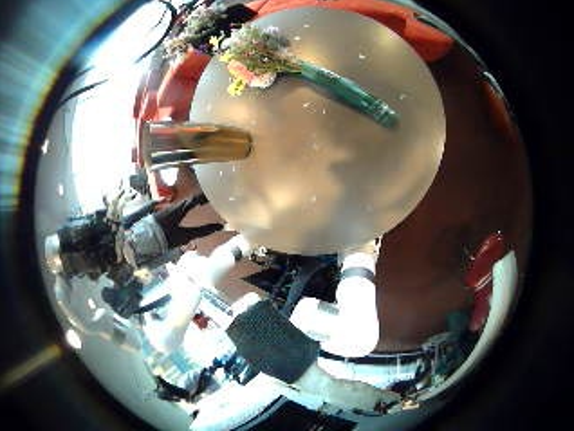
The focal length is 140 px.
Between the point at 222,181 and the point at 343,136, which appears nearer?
the point at 343,136

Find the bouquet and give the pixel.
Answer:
[269, 56]

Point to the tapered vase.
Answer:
(201, 143)

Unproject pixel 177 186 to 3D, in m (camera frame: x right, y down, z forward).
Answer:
(-2.212, -0.574, 2.246)

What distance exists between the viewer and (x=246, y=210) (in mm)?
479

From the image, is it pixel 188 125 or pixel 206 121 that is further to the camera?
pixel 206 121

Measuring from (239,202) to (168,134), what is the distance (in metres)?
0.334

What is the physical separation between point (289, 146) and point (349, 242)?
0.301 m

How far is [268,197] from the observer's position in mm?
417

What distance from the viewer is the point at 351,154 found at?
274 millimetres

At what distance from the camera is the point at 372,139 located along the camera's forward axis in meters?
0.240

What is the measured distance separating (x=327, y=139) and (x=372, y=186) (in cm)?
15.0

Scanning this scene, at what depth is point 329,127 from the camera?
0.887 ft

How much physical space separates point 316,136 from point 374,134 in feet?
0.434

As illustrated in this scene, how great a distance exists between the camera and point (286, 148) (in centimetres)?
33.5

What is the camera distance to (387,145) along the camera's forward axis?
0.756 feet

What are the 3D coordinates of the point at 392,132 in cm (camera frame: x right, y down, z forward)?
(22.7, -17.5, 21.4)

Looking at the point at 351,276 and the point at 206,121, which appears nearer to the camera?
the point at 351,276

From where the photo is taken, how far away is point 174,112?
1065 mm

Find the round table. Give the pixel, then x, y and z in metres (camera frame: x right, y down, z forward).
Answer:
(342,170), at (0.129, -0.105, 0.296)
